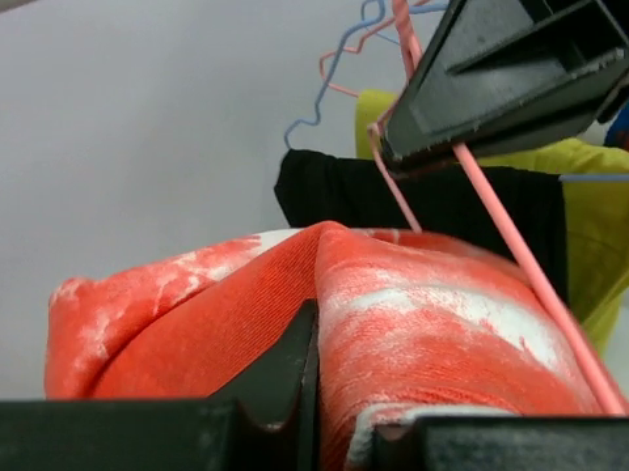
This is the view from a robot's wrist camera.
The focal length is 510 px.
Could you tell me how far apart the surface at column 226, row 325 and the surface at column 181, row 43 really are? A rough figure will do.
Answer:
0.51 m
What's the distance from my viewpoint to the surface at column 232, row 232? A rough figure will do.
Answer:
0.71 m
Depth reading at the surface at column 488, row 145? A rough figure will do.
Answer:
0.18 m
Give me the depth of the surface at column 226, row 325. A rough figure will do.
Answer:
0.16 m
Which one is closer up, the surface at column 609, row 145 or the surface at column 181, row 43?
Answer:
The surface at column 609, row 145
